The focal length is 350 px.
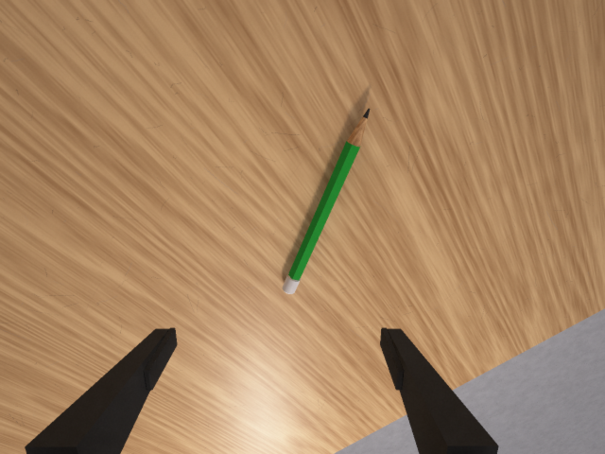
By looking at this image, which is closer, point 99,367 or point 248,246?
point 248,246

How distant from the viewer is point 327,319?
0.268 metres

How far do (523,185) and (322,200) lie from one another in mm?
142

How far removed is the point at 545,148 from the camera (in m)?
0.225

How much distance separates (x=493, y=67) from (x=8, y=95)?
241 millimetres

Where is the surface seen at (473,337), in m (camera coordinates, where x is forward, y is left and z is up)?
(0.314, -0.154, -0.100)

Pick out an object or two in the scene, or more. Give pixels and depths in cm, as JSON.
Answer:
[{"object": "pencil", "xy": [325, 205], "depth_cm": 20.6}]

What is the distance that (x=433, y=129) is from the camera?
0.666 ft

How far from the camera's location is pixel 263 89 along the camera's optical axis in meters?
0.175

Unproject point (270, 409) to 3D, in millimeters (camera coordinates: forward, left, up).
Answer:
(313, 29, -164)

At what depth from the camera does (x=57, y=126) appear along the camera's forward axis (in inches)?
6.55

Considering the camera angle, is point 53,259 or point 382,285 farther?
point 382,285

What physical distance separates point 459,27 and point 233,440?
1.206 ft

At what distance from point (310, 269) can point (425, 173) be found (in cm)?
9.8

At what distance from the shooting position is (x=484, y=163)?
0.222 meters

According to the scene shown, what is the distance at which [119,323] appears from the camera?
23.3 cm

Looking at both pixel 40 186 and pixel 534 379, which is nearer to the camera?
pixel 40 186

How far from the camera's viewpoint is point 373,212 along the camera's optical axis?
225 mm
